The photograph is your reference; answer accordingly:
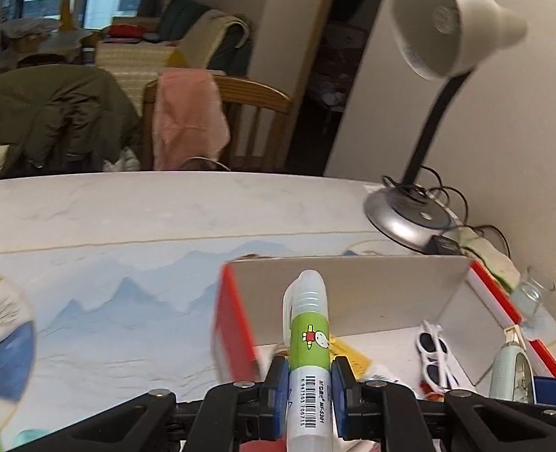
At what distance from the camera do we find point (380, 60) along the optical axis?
1.05m

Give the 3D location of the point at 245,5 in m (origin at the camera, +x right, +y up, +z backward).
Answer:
(-0.223, 1.369, -2.101)

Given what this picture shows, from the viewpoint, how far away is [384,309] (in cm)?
40.1

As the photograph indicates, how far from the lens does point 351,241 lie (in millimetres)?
577

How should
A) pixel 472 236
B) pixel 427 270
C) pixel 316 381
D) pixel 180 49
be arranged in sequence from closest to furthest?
pixel 316 381, pixel 427 270, pixel 472 236, pixel 180 49

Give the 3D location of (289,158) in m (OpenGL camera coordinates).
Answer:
(0.073, 0.473, -2.687)

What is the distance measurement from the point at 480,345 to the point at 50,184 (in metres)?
0.64

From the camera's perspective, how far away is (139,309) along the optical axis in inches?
15.03

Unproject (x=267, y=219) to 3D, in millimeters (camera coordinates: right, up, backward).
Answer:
(-16, 10, -574)

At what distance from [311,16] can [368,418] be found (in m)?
2.24

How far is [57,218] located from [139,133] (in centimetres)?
74.6

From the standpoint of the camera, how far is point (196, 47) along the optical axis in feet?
6.89

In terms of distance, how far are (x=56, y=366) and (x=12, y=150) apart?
1060 mm

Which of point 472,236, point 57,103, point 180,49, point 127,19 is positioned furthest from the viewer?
point 127,19

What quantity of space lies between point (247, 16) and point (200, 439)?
2369mm

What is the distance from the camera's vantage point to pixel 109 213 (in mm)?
503

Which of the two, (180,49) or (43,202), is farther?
(180,49)

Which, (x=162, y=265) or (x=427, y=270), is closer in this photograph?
(x=427, y=270)

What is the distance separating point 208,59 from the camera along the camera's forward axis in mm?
1948

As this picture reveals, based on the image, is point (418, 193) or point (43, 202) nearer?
point (43, 202)

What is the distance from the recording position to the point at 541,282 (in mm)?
468

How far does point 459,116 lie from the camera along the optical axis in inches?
31.67

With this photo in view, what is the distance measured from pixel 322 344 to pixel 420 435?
8.6 centimetres
